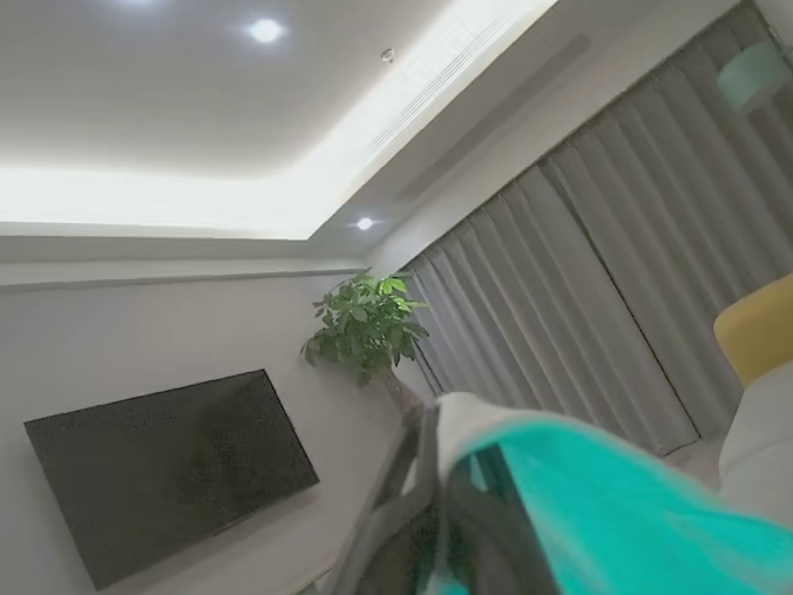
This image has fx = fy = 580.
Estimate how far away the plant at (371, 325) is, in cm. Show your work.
True size: about 73.7 cm
Endpoints: (314, 309), (420, 340)
Apparent size = sqrt((420 - 314)^2 + (340 - 309)^2) = 110 px
Depth = focal length * true size / apparent size = 580 * 73.7 / 110 = 388.6 cm
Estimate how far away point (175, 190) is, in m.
3.202
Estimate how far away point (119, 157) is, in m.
2.804
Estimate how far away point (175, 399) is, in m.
2.852
